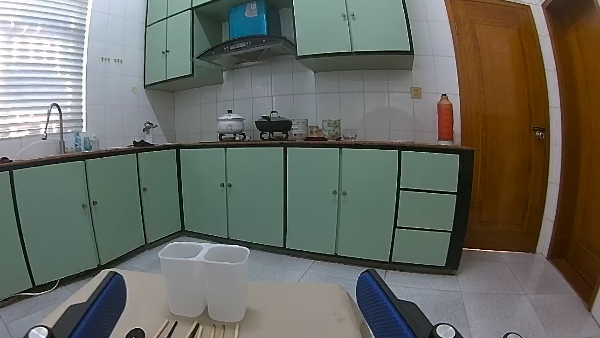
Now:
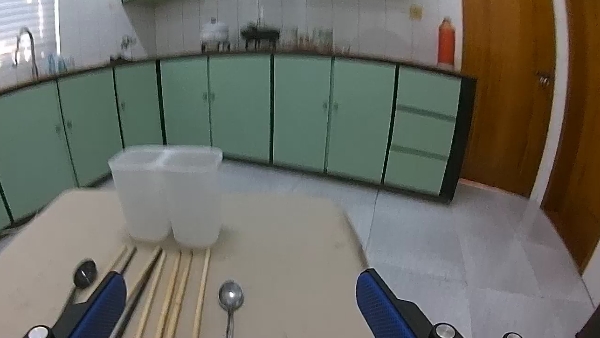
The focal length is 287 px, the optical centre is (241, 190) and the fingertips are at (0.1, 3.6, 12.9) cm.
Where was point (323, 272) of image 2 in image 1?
out of view
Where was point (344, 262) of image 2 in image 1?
[346, 332]
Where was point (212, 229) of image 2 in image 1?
[241, 309]
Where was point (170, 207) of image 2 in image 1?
[208, 290]
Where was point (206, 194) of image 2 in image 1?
[238, 282]
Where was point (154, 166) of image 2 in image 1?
[196, 258]
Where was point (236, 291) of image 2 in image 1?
out of view
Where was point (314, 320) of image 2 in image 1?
out of view
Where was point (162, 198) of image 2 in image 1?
[201, 283]
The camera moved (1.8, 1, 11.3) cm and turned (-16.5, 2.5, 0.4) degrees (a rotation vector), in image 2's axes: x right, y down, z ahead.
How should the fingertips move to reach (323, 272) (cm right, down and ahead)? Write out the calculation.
In image 1: out of view, so can't triangulate
Depth by eye: about 33.9 cm
Right of the camera: about 10.3 cm
Down from the camera: about 10.3 cm
From the fingertips = (right, down, depth) - fingertips = (10.3, 10.3, 33.9) - (0.1, 3.6, 12.9) = (10.2, 6.7, 21.0) cm
If I closed now, would that point be between the fingertips? no
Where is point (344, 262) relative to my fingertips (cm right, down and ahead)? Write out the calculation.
In image 1: (346, 332)
Lens distortion: too large to triangulate
Depth by eye: about 35.3 cm
Right of the camera: about 13.6 cm
Down from the camera: about 9.5 cm
From the fingertips = (right, down, depth) - fingertips = (13.6, 9.5, 35.3) - (0.1, 3.6, 12.9) = (13.5, 5.9, 22.4) cm
If I closed now, would that point be between the fingertips? no
